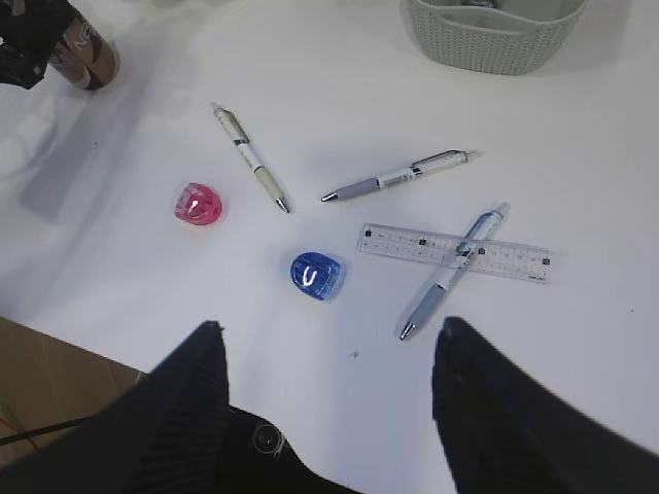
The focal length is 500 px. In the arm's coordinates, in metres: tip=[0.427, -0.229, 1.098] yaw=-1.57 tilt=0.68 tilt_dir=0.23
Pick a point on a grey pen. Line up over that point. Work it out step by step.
Grey pen: at (488, 221)
Where the gripper would land: (385, 341)
Gap right in the picture ~ 0.091 m
Gap up in the picture ~ 0.100 m
Picture right, in the arm's axes = (cos(yaw), sin(yaw)) = (cos(-1.57), sin(-1.57)) = (0.001, -1.000)
Picture up, in the arm's axes = (-sin(yaw), cos(yaw)) = (1.000, 0.001)
Move = gap right * picture right + gap up * picture up = 0.091 * (0.001, -1.000) + 0.100 * (1.000, 0.001) = (0.100, -0.091) m
Target = tip + move = (0.427, -0.229) + (0.100, -0.091) = (0.527, -0.320) m
Distance to move = sqrt(0.100**2 + (-0.091)**2) = 0.135 m
Lined up before the move (within 0.02 m)? 0.135 >= 0.02, so no
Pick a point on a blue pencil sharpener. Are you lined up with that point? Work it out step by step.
Blue pencil sharpener: at (314, 272)
Where the gripper would land: (385, 341)
Gap right in the picture ~ -0.058 m
Gap up in the picture ~ 0.058 m
Picture right, in the arm's axes = (cos(yaw), sin(yaw)) = (cos(-1.57), sin(-1.57)) = (0.001, -1.000)
Picture up, in the arm's axes = (-sin(yaw), cos(yaw)) = (1.000, 0.001)
Move = gap right * picture right + gap up * picture up = -0.058 * (0.001, -1.000) + 0.058 * (1.000, 0.001) = (0.058, 0.058) m
Target = tip + move = (0.427, -0.229) + (0.058, 0.058) = (0.485, -0.171) m
Distance to move = sqrt(0.058**2 + 0.058**2) = 0.082 m
Lined up (within 0.02 m)? 0.082 >= 0.02, so no
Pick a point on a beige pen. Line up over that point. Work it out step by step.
Beige pen: at (228, 118)
Where the gripper would land: (385, 341)
Gap right in the picture ~ -0.152 m
Gap up in the picture ~ 0.220 m
Picture right, in the arm's axes = (cos(yaw), sin(yaw)) = (cos(-1.57), sin(-1.57)) = (0.001, -1.000)
Picture up, in the arm's axes = (-sin(yaw), cos(yaw)) = (1.000, 0.001)
Move = gap right * picture right + gap up * picture up = -0.152 * (0.001, -1.000) + 0.220 * (1.000, 0.001) = (0.220, 0.152) m
Target = tip + move = (0.427, -0.229) + (0.220, 0.152) = (0.647, -0.077) m
Distance to move = sqrt(0.220**2 + 0.152**2) = 0.267 m
Lined up before the move (within 0.02 m)? 0.267 >= 0.02, so no
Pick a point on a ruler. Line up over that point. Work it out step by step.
Ruler: at (518, 261)
Where the gripper would land: (385, 341)
Gap right in the picture ~ 0.112 m
Gap up in the picture ~ 0.064 m
Picture right, in the arm's axes = (cos(yaw), sin(yaw)) = (cos(-1.57), sin(-1.57)) = (0.001, -1.000)
Picture up, in the arm's axes = (-sin(yaw), cos(yaw)) = (1.000, 0.001)
Move = gap right * picture right + gap up * picture up = 0.112 * (0.001, -1.000) + 0.064 * (1.000, 0.001) = (0.064, -0.112) m
Target = tip + move = (0.427, -0.229) + (0.064, -0.112) = (0.491, -0.341) m
Distance to move = sqrt(0.064**2 + (-0.112)**2) = 0.129 m
Lined up before the move (within 0.02 m)? 0.129 >= 0.02, so no
